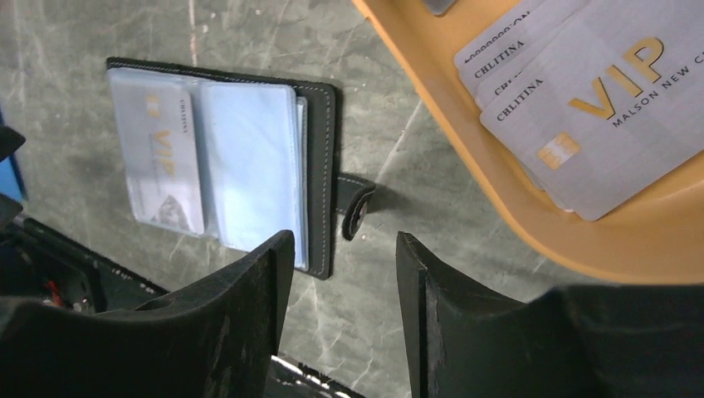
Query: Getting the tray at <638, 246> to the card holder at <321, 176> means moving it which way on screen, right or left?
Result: left
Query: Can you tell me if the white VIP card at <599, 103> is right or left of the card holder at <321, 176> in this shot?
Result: right
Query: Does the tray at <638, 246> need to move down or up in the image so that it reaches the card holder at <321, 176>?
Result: up
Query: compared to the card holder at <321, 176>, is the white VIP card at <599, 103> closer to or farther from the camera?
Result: closer
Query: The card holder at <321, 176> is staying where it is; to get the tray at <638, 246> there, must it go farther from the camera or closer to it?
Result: farther
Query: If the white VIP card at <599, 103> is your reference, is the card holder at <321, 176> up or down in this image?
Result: down
